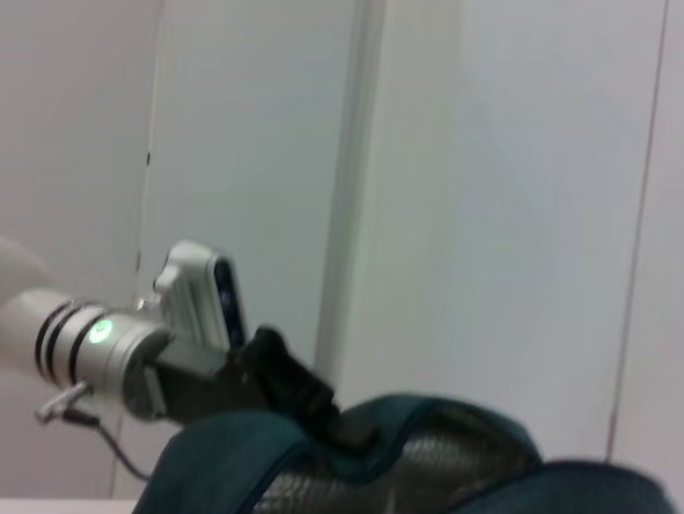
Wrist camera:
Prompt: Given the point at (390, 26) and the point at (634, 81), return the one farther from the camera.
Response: The point at (390, 26)

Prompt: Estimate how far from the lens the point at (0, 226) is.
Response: Roughly 141 cm

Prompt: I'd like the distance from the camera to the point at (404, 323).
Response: Roughly 106 cm

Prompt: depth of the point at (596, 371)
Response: Roughly 64 cm

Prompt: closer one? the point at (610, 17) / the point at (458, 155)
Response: The point at (610, 17)

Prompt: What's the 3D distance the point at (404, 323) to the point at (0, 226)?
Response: Roughly 87 cm

